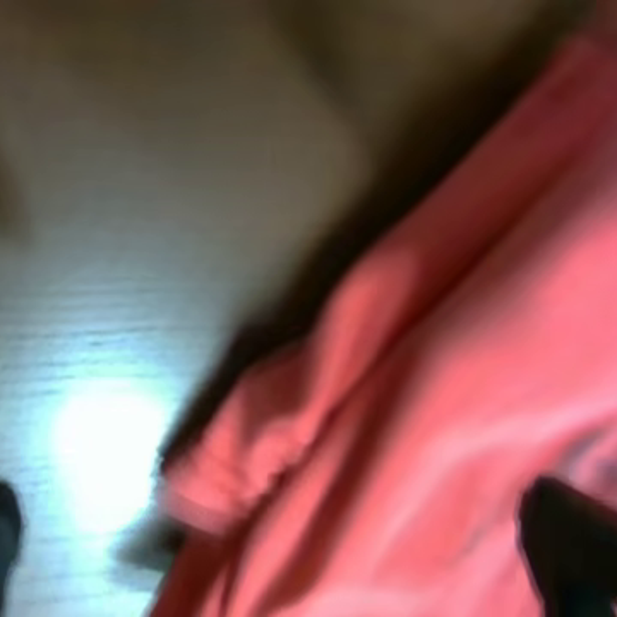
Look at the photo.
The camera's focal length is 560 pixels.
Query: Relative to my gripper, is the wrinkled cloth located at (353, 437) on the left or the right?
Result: right
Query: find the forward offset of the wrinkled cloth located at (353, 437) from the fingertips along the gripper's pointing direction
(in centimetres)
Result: 4
